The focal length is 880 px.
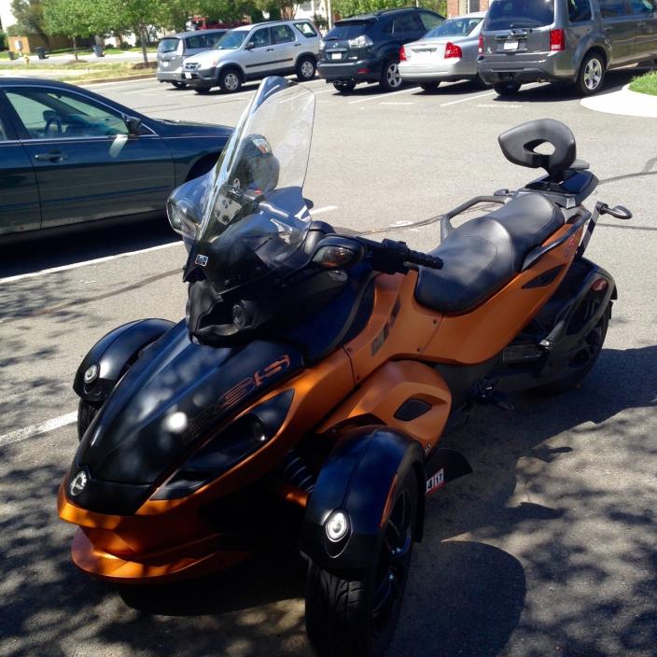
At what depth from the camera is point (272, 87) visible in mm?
3426

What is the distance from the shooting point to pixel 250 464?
9.86 ft

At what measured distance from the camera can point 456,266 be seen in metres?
3.98

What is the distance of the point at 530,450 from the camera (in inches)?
172

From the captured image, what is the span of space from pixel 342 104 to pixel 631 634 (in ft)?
53.8

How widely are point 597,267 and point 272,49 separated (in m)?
21.0

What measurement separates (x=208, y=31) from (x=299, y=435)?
2558 centimetres

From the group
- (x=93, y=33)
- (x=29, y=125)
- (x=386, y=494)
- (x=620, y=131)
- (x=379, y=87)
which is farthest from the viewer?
(x=93, y=33)

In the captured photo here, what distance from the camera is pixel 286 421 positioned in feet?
10.00

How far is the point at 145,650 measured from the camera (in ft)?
10.5

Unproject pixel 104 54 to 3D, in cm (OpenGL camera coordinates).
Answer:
(-1261, 1545, -4947)

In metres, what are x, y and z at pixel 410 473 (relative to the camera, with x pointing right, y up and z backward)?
(0.29, -0.52, -3.15)

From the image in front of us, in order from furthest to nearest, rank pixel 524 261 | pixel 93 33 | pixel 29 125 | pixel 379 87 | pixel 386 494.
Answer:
pixel 93 33, pixel 379 87, pixel 29 125, pixel 524 261, pixel 386 494

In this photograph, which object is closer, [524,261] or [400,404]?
[400,404]

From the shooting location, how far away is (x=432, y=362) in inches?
147

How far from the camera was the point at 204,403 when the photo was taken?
3037 mm

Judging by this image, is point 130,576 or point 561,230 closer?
point 130,576

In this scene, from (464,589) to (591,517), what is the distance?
2.50 ft

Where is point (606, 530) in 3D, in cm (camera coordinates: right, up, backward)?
(117, -85, -370)

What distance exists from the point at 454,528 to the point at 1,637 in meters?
1.87

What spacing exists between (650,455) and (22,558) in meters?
2.93

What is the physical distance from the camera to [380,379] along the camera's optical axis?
3.35 metres

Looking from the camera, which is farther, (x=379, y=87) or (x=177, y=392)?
(x=379, y=87)
